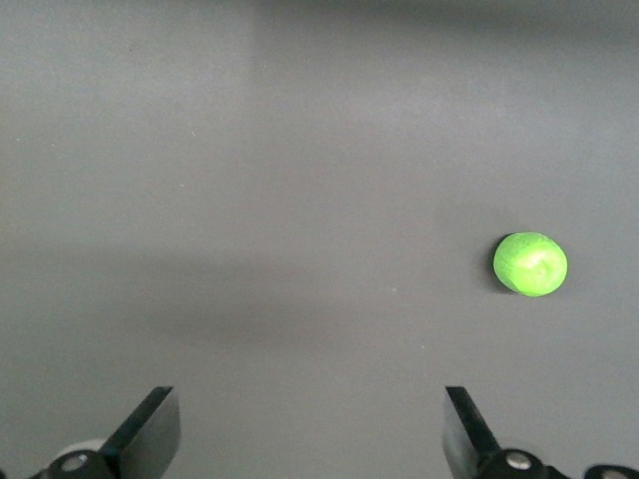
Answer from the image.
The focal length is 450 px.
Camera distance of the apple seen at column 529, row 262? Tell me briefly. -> The apple seen at column 529, row 262 is at a depth of 47 cm.
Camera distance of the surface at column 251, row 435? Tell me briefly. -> The surface at column 251, row 435 is at a depth of 61 cm.
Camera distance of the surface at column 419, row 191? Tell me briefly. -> The surface at column 419, row 191 is at a depth of 53 cm.
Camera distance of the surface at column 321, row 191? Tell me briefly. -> The surface at column 321, row 191 is at a depth of 54 cm.
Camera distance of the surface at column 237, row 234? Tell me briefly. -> The surface at column 237, row 234 is at a depth of 56 cm.
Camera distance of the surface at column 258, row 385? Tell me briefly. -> The surface at column 258, row 385 is at a depth of 60 cm.
